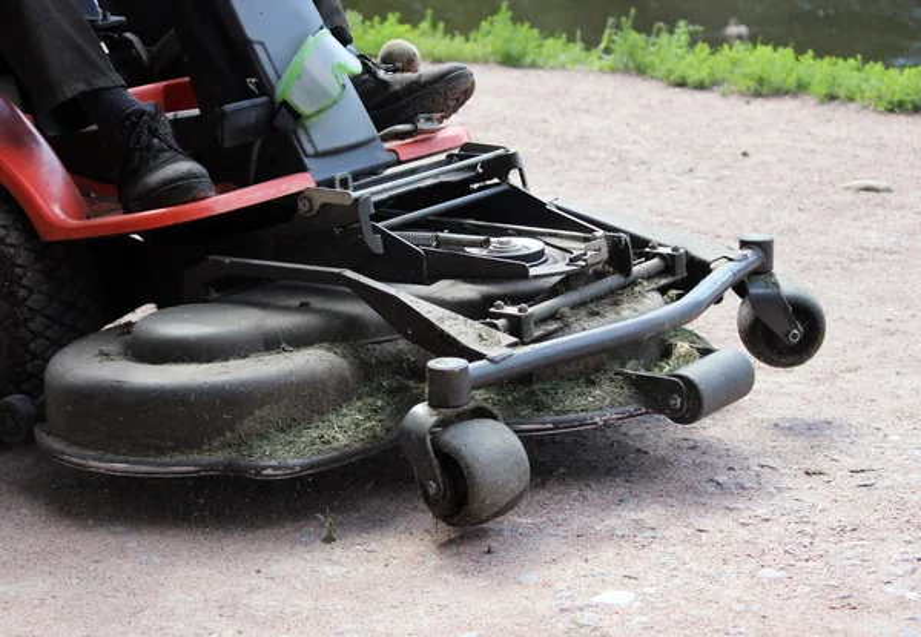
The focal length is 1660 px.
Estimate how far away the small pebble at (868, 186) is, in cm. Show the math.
Opposite edges: (842, 185), (892, 187)
Actual size ≈ 19.3 cm
Size in pixels = √((892 − 842)² + (187 − 185)²) = 50 px
Depth = focal length × actual size ÷ size in pixels = 1660 × 19.3 ÷ 50 = 640.8 cm
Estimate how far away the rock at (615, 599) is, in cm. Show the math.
Opposite edges: (592, 597), (634, 600)
Actual size ≈ 7.5 cm
Size in pixels = √((634 − 592)² + (600 − 597)²) = 42 px
Depth = focal length × actual size ÷ size in pixels = 1660 × 7.5 ÷ 42 = 296.4 cm
